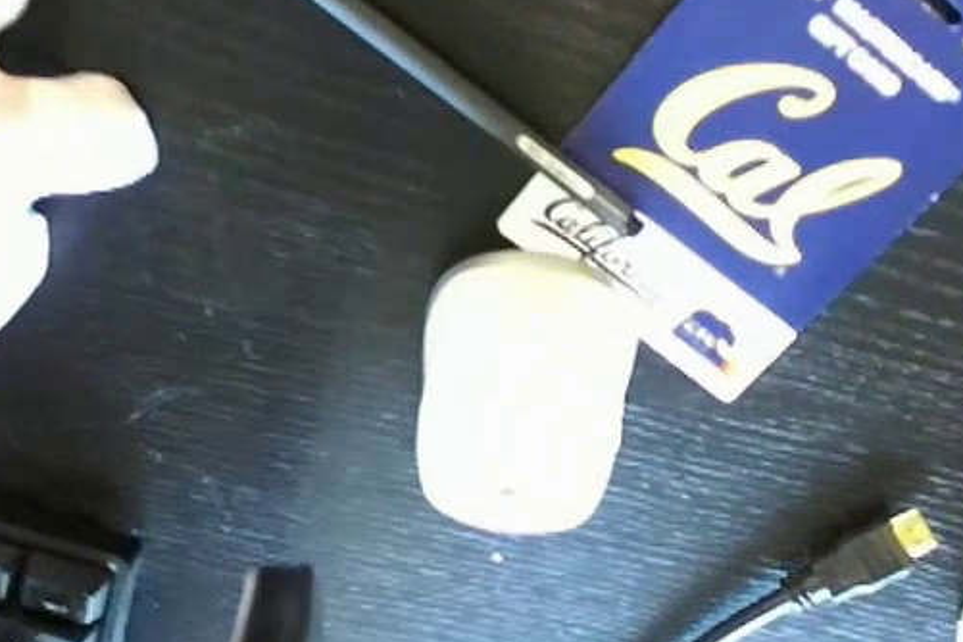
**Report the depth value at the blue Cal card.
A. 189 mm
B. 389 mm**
B. 389 mm

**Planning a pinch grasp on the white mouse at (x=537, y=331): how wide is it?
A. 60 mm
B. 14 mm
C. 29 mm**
A. 60 mm

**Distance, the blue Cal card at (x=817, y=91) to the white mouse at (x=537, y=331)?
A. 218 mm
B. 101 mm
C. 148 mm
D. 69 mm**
B. 101 mm

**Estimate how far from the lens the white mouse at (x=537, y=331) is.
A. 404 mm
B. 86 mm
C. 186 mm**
A. 404 mm

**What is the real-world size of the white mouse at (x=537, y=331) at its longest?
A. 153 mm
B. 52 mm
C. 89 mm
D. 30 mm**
C. 89 mm

